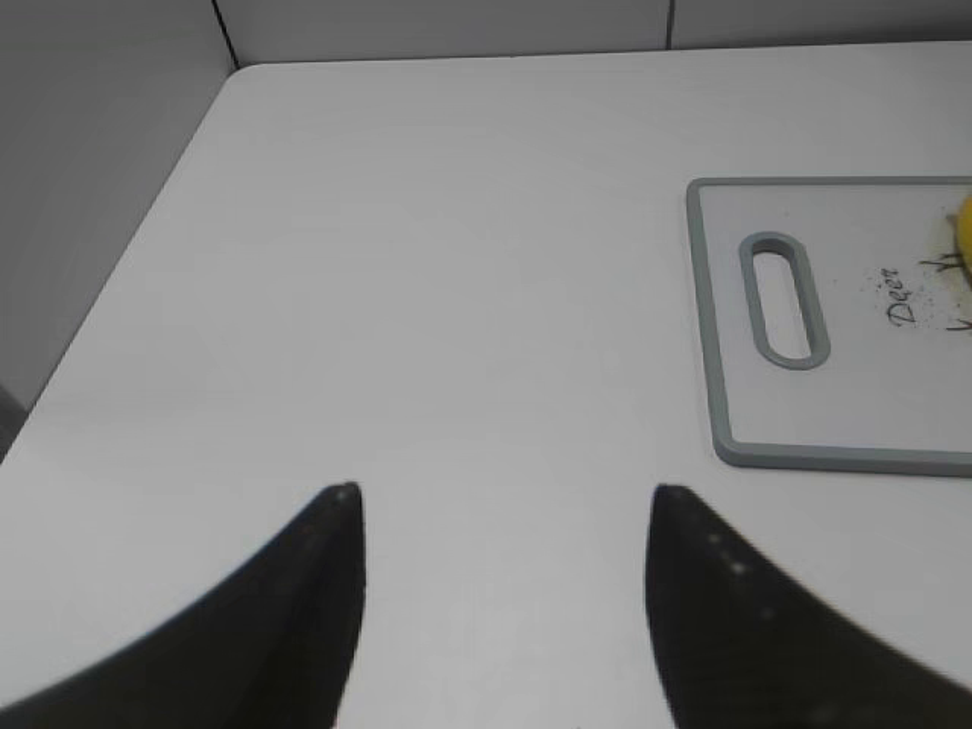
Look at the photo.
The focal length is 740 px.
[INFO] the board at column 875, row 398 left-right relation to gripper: right
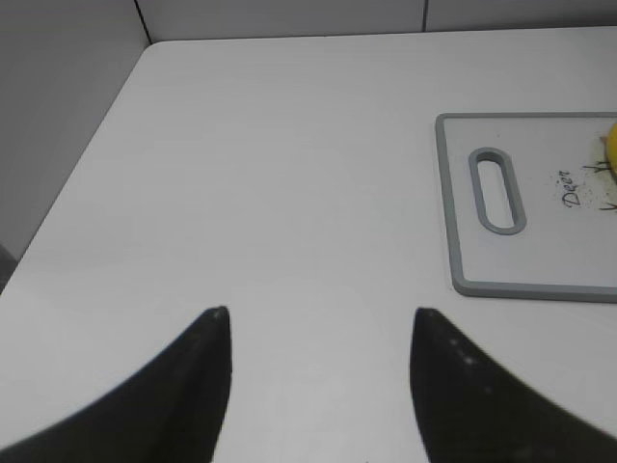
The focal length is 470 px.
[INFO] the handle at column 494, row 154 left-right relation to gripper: right
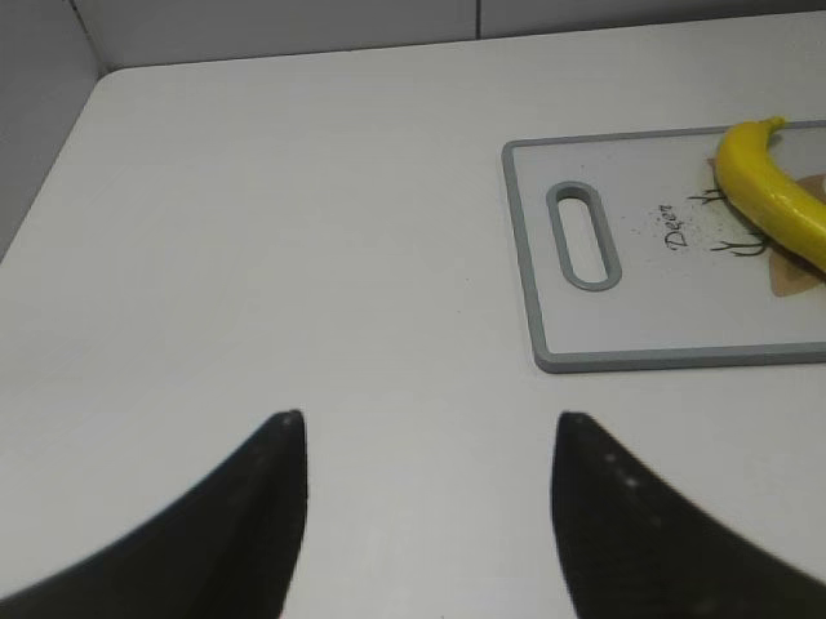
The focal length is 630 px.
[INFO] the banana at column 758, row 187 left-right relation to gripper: right
